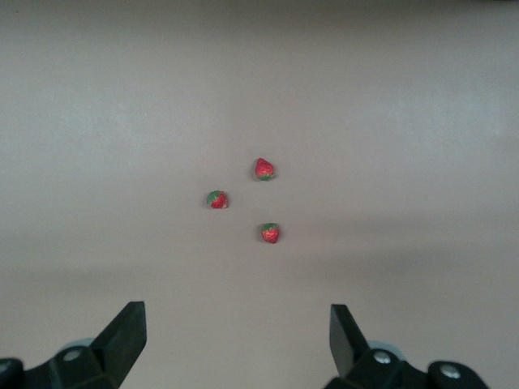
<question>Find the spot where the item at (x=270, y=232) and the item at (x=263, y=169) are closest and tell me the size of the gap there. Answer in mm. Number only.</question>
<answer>74</answer>
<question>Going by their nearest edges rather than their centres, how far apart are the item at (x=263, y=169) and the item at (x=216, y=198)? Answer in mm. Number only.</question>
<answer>63</answer>
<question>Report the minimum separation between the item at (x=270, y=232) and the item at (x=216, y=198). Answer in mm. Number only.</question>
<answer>72</answer>
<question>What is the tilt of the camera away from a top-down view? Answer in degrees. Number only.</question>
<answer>7</answer>
